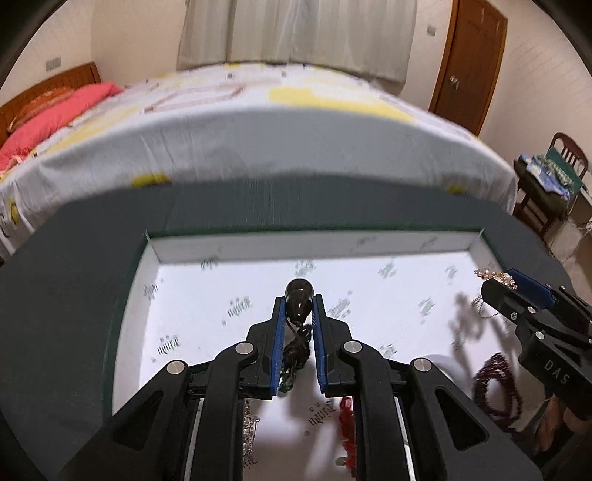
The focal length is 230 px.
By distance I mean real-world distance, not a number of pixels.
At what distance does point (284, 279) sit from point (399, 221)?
17.2 cm

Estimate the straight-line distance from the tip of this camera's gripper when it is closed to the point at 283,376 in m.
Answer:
0.04

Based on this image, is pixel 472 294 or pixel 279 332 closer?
pixel 279 332

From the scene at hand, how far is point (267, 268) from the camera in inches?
6.91

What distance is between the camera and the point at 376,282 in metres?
0.18

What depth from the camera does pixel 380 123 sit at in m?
0.29

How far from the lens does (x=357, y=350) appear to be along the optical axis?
0.07 meters

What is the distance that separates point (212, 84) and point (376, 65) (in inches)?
53.26

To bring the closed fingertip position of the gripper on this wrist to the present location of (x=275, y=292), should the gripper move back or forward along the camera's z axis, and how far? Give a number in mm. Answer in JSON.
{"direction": "forward", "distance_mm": 32}

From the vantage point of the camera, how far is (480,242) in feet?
0.63

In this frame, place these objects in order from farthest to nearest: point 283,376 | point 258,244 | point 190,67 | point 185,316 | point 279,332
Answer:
point 190,67 → point 258,244 → point 185,316 → point 283,376 → point 279,332

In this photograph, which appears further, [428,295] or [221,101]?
[221,101]

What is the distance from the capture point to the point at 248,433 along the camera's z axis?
9.5cm

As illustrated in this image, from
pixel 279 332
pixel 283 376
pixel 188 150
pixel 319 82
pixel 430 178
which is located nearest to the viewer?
pixel 279 332

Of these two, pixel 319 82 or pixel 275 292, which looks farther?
pixel 319 82

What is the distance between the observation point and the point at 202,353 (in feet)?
0.41

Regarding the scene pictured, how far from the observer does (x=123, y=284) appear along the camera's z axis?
0.383 feet

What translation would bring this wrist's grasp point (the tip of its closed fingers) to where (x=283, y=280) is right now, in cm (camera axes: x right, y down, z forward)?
(-1.2, -1.0, 4.0)

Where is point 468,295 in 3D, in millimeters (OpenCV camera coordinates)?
(165, 47, 173)

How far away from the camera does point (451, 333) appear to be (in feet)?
0.48

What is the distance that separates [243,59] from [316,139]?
1.39 meters

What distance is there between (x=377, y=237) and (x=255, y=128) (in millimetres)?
226

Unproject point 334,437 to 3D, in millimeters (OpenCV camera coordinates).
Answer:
(21, 112, 98)

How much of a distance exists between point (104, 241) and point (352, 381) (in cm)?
27.7

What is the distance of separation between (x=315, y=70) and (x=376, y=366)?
1469mm

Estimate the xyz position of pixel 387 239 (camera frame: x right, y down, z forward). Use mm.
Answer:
(75, -7, 183)

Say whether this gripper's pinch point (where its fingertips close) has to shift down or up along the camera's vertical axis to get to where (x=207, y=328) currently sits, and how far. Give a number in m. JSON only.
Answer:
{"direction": "down", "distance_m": 0.020}
